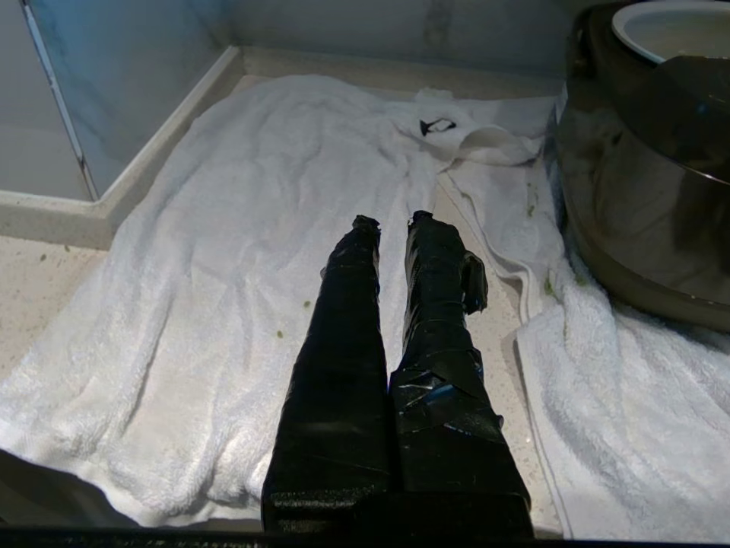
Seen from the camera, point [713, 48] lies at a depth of 0.54 m.
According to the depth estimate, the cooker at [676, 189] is 0.34 m from the camera.
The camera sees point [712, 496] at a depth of 0.33 m.
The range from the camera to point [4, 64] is 0.35 m.
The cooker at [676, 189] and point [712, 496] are 0.20 m apart.
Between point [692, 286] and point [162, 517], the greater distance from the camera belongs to point [692, 286].
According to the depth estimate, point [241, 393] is 0.36 m from the camera.
